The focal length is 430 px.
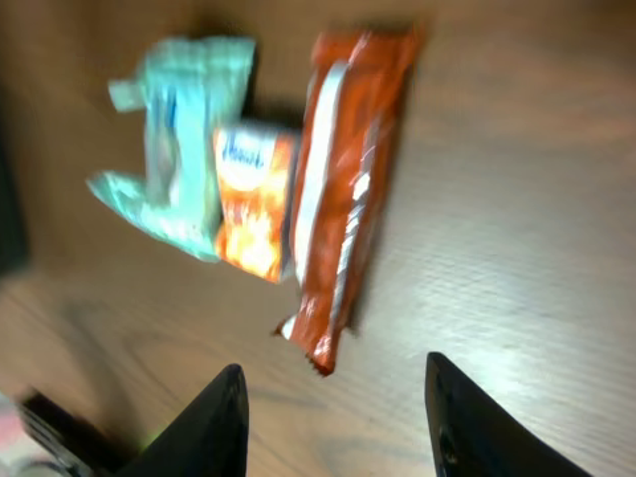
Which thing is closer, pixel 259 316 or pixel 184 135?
pixel 184 135

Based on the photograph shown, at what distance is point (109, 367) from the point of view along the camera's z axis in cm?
43.2

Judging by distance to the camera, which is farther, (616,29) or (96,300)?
(96,300)

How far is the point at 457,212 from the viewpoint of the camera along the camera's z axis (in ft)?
0.636

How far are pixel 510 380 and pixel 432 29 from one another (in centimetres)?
16.4

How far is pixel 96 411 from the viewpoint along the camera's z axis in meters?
0.485

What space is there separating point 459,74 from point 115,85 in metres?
0.230

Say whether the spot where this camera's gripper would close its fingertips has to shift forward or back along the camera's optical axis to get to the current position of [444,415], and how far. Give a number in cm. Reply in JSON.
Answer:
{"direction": "back", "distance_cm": 2.0}

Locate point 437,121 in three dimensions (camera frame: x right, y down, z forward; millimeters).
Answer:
(52, -51, 186)

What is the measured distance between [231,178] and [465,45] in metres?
0.122

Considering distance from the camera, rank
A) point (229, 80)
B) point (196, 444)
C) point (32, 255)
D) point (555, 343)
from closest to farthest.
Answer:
point (196, 444), point (555, 343), point (229, 80), point (32, 255)

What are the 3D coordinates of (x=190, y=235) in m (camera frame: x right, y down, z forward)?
(-0.074, -0.002, 0.251)

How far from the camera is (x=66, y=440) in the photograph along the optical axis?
0.509m

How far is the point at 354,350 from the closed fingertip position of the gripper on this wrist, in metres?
0.161

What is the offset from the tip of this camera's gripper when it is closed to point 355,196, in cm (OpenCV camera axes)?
(1.6, -5.3, 9.3)

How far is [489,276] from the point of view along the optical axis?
0.195 meters

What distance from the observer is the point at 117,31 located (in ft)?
0.905

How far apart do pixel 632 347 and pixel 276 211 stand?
16.3 cm

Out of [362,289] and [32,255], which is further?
[32,255]

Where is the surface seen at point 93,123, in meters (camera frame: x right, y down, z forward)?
(-0.167, -0.085, 0.320)

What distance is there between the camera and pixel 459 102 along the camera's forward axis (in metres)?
0.179

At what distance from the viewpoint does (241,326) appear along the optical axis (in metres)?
0.301

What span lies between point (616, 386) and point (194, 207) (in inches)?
8.66

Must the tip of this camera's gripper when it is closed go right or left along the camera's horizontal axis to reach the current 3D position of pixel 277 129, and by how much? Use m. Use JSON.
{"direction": "left", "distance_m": 0.021}

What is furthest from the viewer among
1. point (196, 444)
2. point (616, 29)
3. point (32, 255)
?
point (32, 255)

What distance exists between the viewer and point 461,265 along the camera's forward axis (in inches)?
7.90

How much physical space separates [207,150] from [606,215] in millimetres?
183
